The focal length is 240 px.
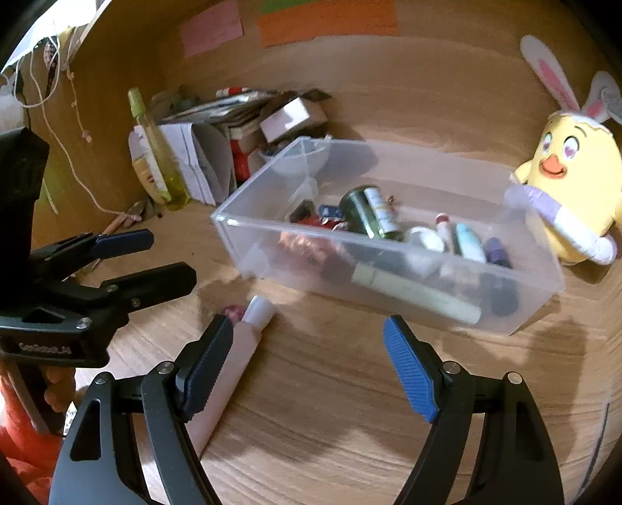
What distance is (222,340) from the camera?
9.4cm

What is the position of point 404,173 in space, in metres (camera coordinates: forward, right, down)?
(0.241, 0.109, -0.096)

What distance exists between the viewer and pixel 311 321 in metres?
0.19

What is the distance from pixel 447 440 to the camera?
0.04 meters

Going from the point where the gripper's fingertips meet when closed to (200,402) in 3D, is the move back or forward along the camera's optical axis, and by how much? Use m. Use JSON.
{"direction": "back", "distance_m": 0.062}

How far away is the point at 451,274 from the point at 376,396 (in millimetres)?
93

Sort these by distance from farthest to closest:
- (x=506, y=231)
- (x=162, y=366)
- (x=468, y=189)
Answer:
(x=468, y=189) > (x=506, y=231) > (x=162, y=366)

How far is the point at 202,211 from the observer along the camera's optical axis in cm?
33.3

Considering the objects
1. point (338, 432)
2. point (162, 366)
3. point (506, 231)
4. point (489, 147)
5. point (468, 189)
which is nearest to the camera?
point (162, 366)

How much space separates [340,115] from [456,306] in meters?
0.31

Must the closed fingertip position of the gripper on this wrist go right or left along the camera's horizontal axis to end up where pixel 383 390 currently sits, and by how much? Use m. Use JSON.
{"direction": "right", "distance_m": 0.051}

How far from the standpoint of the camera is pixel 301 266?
18.1 centimetres

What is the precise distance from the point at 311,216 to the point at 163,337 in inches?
7.37

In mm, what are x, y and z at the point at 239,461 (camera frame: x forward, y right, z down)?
(114, -45, 135)

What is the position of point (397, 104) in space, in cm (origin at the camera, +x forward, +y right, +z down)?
(26.7, 12.6, -21.5)

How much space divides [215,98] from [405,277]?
0.45 meters

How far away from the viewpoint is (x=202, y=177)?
0.29m

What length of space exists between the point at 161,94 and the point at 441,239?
0.50 m

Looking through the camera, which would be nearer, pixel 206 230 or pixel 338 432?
pixel 338 432

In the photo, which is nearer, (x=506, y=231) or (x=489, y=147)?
(x=506, y=231)

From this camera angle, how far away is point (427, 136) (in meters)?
0.28

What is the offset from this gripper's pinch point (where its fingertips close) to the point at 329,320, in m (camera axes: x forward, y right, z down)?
(0.056, 0.017, 0.012)

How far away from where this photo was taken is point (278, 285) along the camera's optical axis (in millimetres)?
217

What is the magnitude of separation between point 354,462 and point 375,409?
0.04 m

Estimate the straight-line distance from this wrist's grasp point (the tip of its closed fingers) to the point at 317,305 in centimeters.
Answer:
6.9

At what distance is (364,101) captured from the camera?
28.3cm
